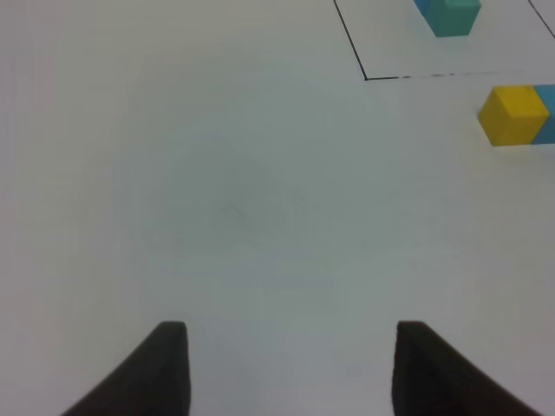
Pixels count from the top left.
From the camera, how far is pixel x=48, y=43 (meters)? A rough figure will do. around 0.48 meters
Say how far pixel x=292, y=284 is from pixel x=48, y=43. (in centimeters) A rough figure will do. around 33 centimeters
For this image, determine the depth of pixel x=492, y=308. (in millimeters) around 341 millimeters
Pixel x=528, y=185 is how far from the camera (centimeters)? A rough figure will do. around 41 centimeters
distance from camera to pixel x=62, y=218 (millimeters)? around 367 millimeters
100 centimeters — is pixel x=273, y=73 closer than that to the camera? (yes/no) yes
